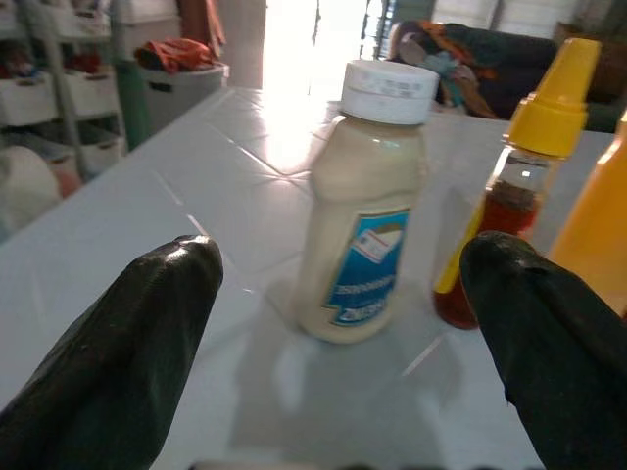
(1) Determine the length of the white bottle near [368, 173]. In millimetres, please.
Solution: Maybe 136 millimetres.
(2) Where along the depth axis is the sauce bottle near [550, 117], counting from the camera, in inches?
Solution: Around 7.3 inches.
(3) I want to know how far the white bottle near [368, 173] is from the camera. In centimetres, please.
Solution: 16.5 centimetres or so.
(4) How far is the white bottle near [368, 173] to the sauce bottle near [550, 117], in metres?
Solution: 0.093 metres
